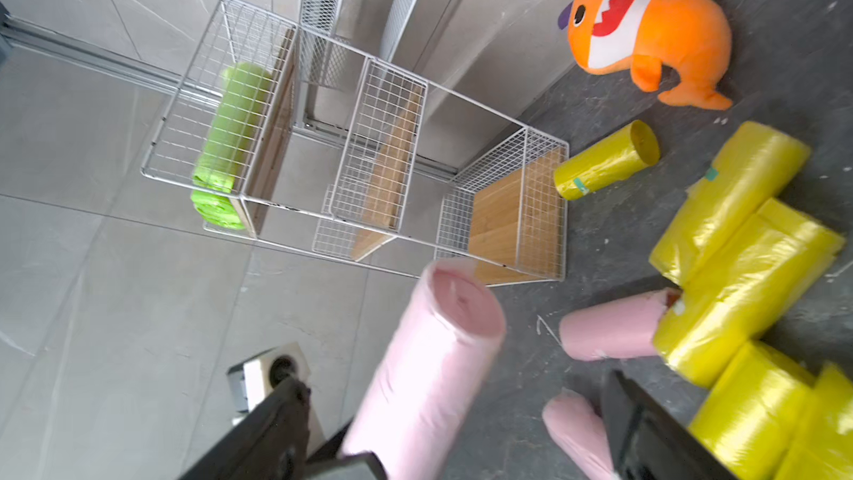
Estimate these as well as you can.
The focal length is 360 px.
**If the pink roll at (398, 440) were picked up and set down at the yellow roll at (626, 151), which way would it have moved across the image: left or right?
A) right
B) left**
A

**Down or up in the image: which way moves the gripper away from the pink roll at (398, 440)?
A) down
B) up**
B

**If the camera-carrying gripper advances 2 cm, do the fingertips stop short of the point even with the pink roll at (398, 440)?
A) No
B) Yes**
B

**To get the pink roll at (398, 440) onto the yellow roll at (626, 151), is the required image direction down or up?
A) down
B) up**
B

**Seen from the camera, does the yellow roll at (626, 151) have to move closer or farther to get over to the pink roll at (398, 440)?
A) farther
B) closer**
B

